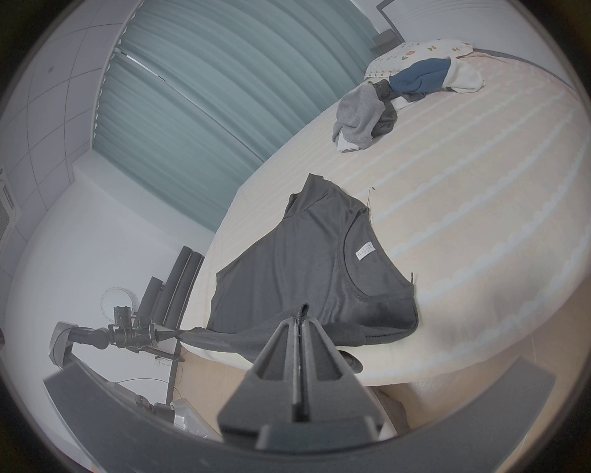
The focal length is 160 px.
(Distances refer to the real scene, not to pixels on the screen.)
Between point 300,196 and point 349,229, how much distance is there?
22.2 centimetres

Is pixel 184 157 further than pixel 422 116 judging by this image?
Yes

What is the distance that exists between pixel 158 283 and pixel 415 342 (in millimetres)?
2537

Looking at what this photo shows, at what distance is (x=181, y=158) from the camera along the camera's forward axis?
60.60 inches

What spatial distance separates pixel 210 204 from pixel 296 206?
2.073 meters

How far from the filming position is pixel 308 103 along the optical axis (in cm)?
114.8

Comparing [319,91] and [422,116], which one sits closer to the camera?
[422,116]

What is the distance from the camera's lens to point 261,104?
3.799ft

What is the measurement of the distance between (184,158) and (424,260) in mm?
2236

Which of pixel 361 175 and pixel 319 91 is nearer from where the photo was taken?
pixel 361 175

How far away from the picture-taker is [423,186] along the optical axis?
22.0 centimetres

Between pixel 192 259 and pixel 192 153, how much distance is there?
1482mm

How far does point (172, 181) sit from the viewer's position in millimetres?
1766

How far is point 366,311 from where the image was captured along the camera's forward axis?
0.189 metres

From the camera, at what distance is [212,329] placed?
46.3cm

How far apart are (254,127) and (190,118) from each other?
2.300 feet

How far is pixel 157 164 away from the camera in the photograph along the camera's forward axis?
1561 millimetres

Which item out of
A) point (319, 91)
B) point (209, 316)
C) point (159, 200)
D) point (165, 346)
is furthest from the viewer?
point (159, 200)

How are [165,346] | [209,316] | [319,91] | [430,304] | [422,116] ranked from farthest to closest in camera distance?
[165,346], [319,91], [209,316], [422,116], [430,304]

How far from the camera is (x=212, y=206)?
2.116 m

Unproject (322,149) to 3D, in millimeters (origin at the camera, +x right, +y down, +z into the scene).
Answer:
(112, -357, 598)

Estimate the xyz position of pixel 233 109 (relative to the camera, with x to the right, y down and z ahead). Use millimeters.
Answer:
(-577, -1182, 1181)

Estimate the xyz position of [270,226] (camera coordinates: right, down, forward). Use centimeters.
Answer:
(-8.6, -3.5, 54.9)
